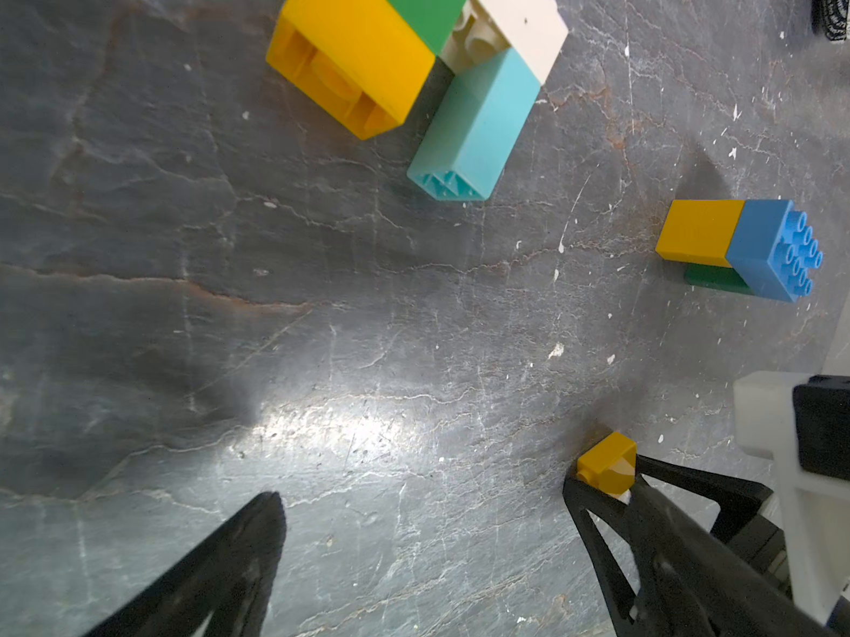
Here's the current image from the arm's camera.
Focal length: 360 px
what in-plane offset gets the end effector aligned with the yellow brick located at <347, 50> in the wrist cam view
In centimeters, please.
Answer: 2.5 to the left / 10.0 up
